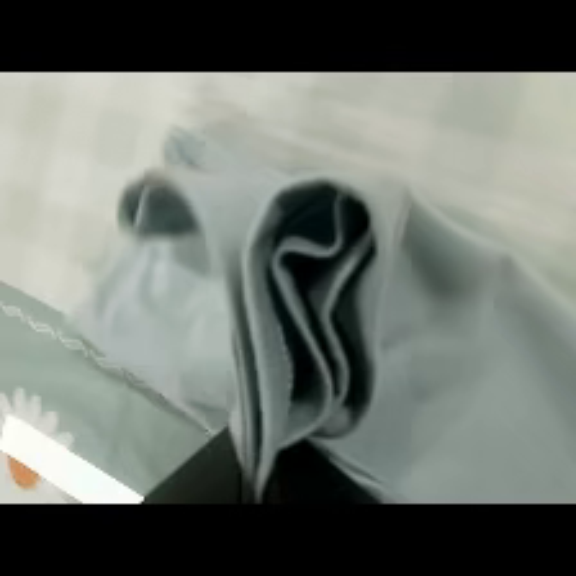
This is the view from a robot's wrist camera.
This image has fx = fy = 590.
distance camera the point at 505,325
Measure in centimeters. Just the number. 30.7
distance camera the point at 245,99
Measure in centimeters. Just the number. 37.2
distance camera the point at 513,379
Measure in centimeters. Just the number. 30.6
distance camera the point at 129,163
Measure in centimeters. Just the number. 41.7
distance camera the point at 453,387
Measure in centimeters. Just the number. 32.0
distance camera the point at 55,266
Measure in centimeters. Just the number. 45.6
